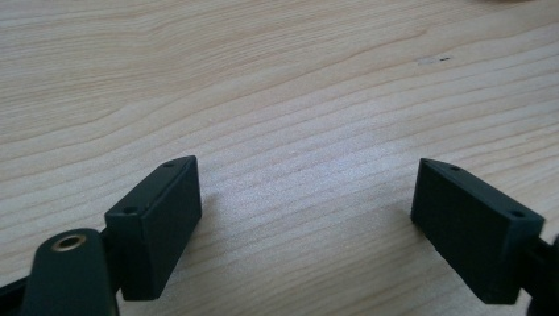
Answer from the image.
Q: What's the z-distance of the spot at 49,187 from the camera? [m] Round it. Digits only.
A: 0.11
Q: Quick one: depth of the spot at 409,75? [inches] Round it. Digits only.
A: 5
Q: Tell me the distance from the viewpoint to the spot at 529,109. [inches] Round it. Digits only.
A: 5
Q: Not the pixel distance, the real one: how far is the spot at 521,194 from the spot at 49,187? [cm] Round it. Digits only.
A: 18
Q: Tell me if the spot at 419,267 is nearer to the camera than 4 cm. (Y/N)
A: N.
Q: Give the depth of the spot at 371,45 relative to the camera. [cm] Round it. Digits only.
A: 15
